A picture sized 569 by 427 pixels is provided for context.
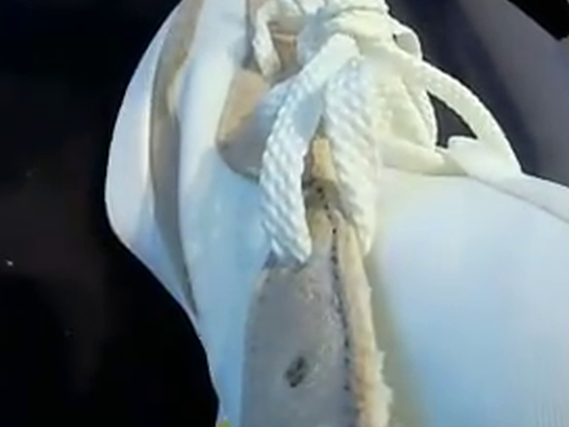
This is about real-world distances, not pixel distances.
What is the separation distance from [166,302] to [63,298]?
0.039m

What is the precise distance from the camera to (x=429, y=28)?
325 mm

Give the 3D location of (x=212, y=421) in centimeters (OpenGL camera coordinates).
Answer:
(-2.7, -7.9, -15.3)

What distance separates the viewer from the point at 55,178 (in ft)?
0.507

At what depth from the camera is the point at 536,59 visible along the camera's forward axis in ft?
1.450

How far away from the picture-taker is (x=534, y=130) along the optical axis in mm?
366

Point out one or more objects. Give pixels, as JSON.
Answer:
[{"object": "shoe tongue", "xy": [559, 386]}]

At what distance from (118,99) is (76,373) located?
0.114 metres

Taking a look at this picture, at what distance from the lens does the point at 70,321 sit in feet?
0.463

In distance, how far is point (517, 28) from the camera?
44.6 cm

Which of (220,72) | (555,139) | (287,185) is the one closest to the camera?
(287,185)

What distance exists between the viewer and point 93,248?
0.154 m

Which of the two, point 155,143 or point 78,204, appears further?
point 78,204

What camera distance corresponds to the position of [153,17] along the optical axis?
0.201 meters

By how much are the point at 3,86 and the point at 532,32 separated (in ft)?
1.880

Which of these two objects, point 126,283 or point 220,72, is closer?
point 220,72

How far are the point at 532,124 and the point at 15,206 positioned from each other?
16.23 inches

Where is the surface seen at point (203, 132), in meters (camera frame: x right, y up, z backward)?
(-0.019, 0.019, -0.104)
